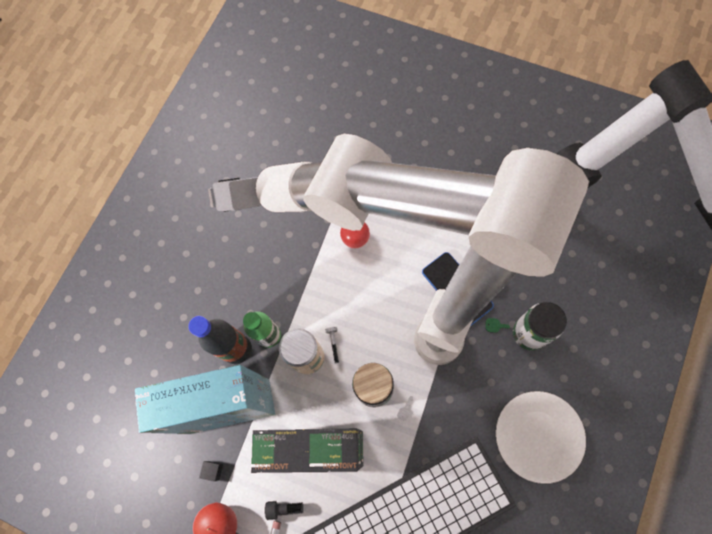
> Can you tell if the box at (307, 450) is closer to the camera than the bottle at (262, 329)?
Yes.
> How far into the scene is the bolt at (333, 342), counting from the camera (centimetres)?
The scene depth at the bolt at (333, 342) is 107.5 cm.
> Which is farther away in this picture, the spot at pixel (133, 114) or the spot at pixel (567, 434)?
Between the spot at pixel (133, 114) and the spot at pixel (567, 434), the greater distance from the camera belongs to the spot at pixel (133, 114).
